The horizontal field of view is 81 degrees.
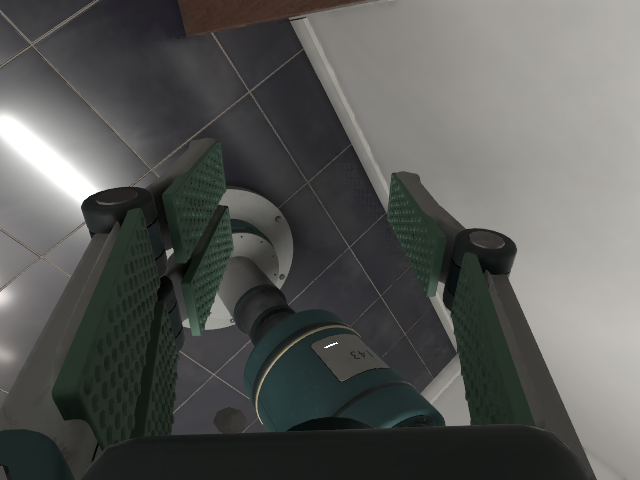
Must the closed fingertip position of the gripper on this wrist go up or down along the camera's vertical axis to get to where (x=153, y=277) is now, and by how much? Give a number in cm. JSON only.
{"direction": "down", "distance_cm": 2.3}

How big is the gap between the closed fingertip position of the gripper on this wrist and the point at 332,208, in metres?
1.429

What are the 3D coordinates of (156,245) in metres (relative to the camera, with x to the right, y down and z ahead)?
(-0.052, 0.002, 0.120)

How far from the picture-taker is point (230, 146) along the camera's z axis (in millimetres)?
1274

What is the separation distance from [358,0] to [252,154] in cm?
93.1

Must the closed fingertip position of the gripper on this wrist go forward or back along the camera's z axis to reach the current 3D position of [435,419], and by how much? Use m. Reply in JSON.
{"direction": "forward", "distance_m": 0.510}

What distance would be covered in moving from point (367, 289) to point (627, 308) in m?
1.087

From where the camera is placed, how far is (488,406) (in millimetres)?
85

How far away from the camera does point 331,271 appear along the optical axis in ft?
5.678

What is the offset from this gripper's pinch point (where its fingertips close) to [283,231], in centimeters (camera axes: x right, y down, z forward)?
(-13.6, -2.1, 128.1)

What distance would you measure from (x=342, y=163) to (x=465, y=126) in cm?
64.5

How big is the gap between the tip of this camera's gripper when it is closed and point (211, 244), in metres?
0.046

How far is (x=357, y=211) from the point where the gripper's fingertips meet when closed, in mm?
1515

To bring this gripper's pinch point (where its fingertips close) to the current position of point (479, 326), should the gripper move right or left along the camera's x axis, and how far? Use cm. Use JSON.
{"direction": "right", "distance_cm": 4.6}

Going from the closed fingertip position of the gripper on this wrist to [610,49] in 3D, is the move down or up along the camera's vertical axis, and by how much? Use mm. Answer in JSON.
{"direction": "up", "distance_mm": 283}

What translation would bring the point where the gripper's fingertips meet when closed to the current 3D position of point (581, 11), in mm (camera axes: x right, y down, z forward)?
(405, -338, 401)

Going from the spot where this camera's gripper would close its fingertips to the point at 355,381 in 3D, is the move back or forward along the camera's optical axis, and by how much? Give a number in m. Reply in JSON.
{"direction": "forward", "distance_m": 0.509}

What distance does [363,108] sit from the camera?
1284 mm

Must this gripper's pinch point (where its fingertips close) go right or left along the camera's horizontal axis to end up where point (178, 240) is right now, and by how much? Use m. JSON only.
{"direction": "left", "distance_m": 0.043}

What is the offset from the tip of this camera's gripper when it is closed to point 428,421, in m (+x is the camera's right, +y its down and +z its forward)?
(0.198, 0.334, 0.494)
